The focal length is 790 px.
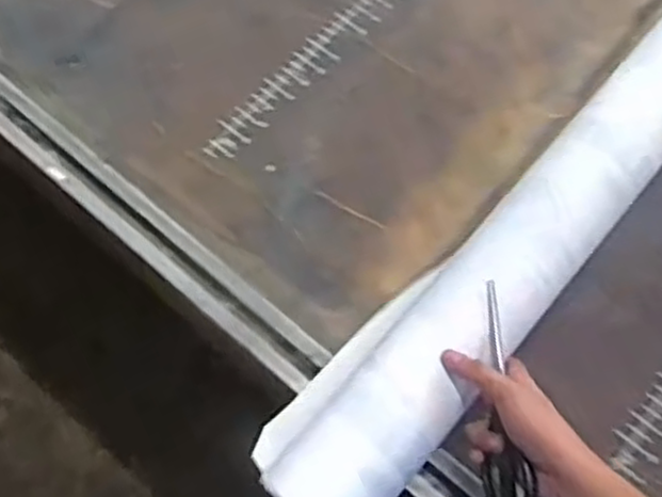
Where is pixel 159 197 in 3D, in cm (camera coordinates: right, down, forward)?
(-18.9, -5.6, 85.6)

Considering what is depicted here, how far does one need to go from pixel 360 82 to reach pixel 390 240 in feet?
0.649

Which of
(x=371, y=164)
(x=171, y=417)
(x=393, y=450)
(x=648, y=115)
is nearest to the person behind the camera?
(x=393, y=450)

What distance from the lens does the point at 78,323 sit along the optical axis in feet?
5.060

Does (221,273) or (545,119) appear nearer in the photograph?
(221,273)

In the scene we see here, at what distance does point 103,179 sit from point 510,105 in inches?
18.76

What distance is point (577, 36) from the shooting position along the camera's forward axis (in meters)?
0.964

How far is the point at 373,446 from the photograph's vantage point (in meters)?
0.674

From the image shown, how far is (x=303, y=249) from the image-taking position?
843 millimetres

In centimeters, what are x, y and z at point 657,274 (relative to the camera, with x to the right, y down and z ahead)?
(34.0, 2.7, 84.6)

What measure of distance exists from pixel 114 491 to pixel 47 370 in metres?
0.278

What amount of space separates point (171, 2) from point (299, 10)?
16.0 cm

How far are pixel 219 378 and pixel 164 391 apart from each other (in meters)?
0.126

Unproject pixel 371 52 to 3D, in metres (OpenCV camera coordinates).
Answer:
(0.048, -0.234, 0.937)

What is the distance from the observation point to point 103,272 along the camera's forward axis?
58.68 inches

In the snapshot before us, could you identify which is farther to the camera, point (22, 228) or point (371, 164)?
point (22, 228)

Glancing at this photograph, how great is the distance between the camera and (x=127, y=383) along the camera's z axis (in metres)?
1.529

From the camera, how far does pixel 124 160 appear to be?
0.866 m

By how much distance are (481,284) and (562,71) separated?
382 mm

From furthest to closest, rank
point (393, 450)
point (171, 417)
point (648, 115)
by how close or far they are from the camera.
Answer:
1. point (171, 417)
2. point (648, 115)
3. point (393, 450)

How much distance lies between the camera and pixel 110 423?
61.37 inches

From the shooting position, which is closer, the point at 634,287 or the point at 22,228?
the point at 634,287

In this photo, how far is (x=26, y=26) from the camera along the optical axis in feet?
3.056
